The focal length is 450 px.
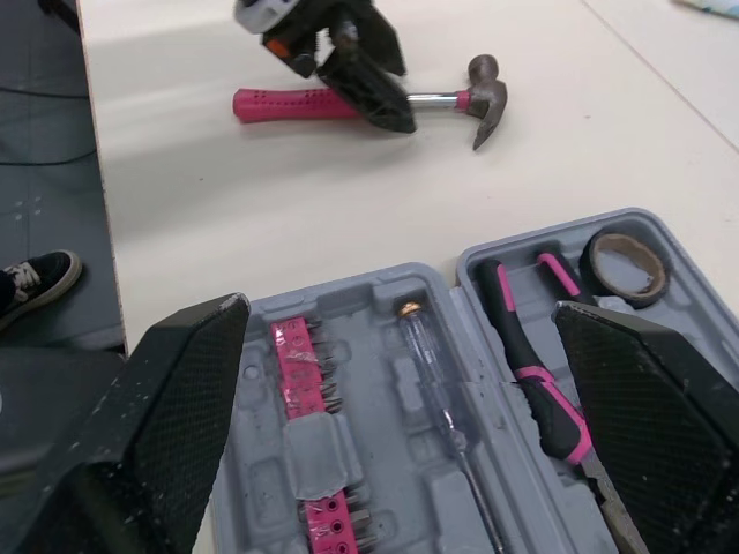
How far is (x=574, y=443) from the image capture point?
18.8 centimetres

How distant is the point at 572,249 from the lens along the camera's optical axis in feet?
0.784

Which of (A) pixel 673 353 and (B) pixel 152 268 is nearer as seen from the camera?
(A) pixel 673 353

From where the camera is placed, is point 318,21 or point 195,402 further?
point 318,21

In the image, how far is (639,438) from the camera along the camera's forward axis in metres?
0.073

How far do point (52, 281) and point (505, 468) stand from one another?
1.132 m

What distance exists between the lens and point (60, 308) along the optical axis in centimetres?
102.9

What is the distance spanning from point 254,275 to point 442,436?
0.125 meters

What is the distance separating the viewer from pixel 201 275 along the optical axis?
240 mm

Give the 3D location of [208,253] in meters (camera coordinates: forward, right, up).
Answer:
(0.247, -0.089, 0.014)

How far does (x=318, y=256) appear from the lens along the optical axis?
0.804 feet

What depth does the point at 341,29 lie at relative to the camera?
0.242 m

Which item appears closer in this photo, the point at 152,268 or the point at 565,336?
the point at 565,336

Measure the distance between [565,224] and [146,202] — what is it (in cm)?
23.8

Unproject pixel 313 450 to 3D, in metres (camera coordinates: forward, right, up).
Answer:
(0.182, -0.023, -0.070)

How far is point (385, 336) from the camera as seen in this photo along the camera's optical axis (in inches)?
8.53

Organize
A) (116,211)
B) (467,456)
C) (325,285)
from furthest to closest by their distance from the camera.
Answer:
(116,211) > (325,285) > (467,456)

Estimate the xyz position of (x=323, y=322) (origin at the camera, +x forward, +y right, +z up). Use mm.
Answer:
(220, -23, -21)

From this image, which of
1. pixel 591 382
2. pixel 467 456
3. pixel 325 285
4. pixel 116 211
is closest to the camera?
pixel 591 382

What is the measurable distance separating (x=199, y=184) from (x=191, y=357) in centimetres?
22.5

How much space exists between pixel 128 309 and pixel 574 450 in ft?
0.732

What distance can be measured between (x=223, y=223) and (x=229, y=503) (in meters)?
0.147

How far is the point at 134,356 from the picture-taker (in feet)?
0.219
